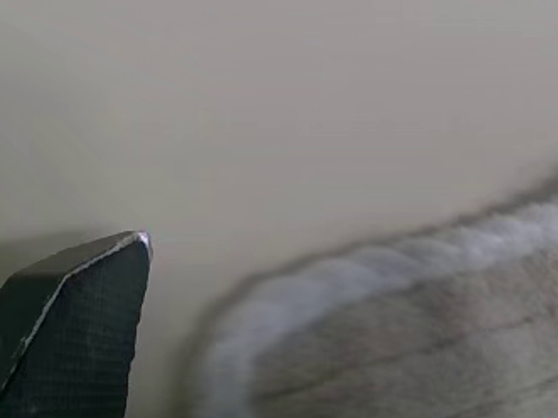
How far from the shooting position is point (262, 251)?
0.111 metres

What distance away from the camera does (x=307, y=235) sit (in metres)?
0.115

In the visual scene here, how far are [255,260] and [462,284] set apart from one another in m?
0.038

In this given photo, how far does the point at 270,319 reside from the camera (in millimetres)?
104

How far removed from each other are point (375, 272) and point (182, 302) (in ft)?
0.110

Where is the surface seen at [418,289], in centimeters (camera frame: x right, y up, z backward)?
(2.4, -1.4, -11.5)

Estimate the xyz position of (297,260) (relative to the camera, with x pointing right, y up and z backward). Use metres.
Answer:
(0.003, -0.009, -0.112)

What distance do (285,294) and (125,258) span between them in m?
0.027

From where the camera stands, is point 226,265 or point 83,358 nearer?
point 83,358

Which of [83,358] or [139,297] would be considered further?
[139,297]

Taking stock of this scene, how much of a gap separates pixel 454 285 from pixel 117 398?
0.062 metres

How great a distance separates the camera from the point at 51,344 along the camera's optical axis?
7.0cm

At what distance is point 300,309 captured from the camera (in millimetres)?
107

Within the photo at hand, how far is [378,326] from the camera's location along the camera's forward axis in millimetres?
110

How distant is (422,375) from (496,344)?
0.016 meters

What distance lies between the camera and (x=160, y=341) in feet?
0.324

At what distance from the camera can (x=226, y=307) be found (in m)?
0.103

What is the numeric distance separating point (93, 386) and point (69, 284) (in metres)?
0.013

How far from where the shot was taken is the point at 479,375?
11.0 cm

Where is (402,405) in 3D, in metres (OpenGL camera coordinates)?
(0.020, -0.031, -0.105)
